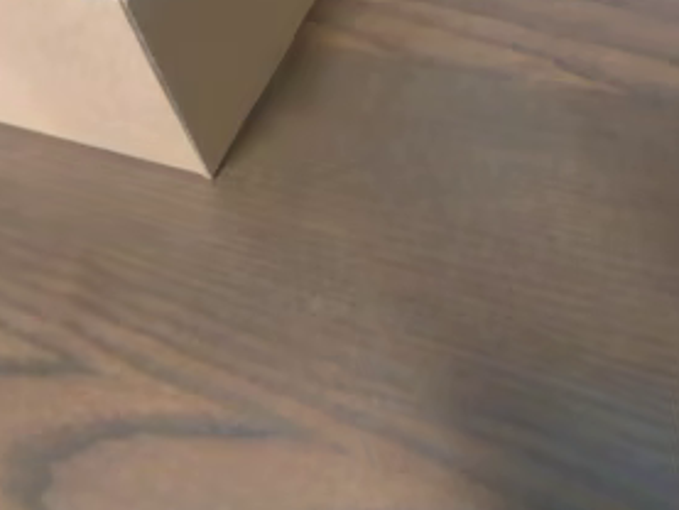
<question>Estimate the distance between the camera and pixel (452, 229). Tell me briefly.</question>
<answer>311mm, roughly.</answer>
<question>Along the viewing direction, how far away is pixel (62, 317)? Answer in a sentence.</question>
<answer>The camera is 319mm from pixel (62, 317).</answer>
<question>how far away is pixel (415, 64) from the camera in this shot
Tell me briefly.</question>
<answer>About 359mm from the camera.</answer>
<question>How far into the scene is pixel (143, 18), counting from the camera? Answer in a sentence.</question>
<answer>I'd say 273mm.</answer>
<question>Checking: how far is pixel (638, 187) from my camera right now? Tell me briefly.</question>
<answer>About 307mm from the camera.</answer>
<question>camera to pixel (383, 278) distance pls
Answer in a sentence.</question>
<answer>I'd say 305mm.</answer>
